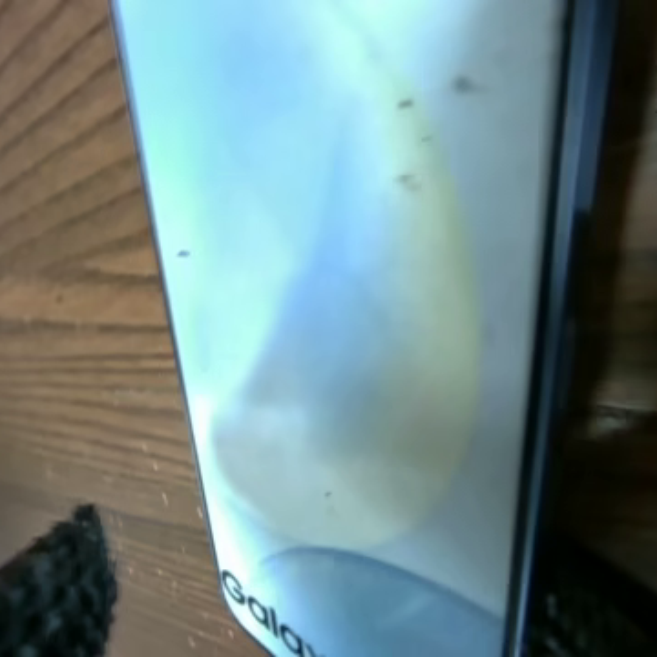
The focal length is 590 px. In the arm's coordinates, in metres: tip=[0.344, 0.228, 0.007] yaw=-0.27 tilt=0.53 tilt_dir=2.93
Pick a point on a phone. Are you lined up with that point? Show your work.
Phone: pixel (367, 130)
Where the gripper would land: (340, 526)
Gap right in the picture ~ 0.002 m
Gap up in the picture ~ 0.063 m
Picture right, in the arm's axes = (cos(yaw), sin(yaw)) = (cos(-0.27), sin(-0.27)) = (0.964, -0.267)
Picture up, in the arm's axes = (-sin(yaw), cos(yaw)) = (0.267, 0.964)
Move = gap right * picture right + gap up * picture up = 0.002 * (0.964, -0.267) + 0.063 * (0.267, 0.964) = (0.019, 0.060) m
Target = tip + move = (0.344, 0.228) + (0.019, 0.060) = (0.363, 0.288) m
Distance to move = sqrt(0.019**2 + 0.060**2) = 0.063 m
Lined up (within 0.02 m)? 0.063 >= 0.02, so no
